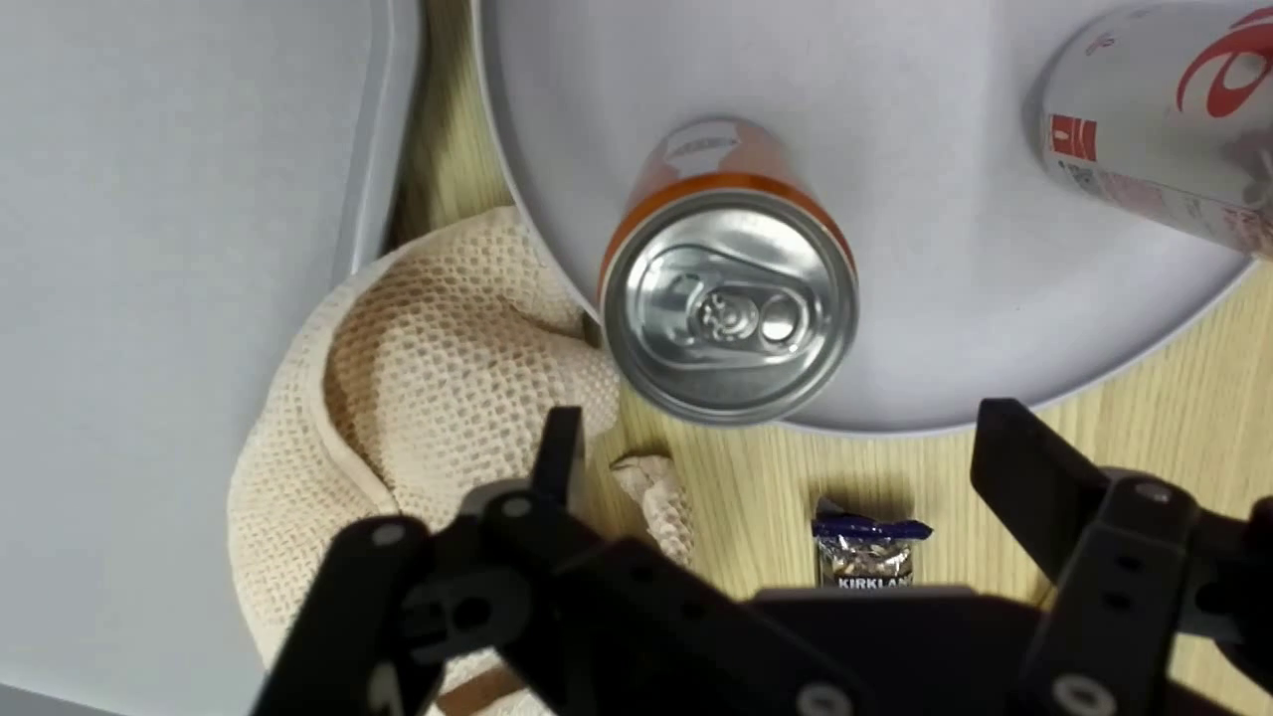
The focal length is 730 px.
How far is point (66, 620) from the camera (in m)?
0.333
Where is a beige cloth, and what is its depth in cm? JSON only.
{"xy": [457, 379], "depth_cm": 23.4}
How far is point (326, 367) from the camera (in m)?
0.225
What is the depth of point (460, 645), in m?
0.102
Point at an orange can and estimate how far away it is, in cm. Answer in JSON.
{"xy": [731, 307], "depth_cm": 15.3}
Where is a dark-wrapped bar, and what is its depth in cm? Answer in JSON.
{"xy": [864, 558], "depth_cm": 28.6}
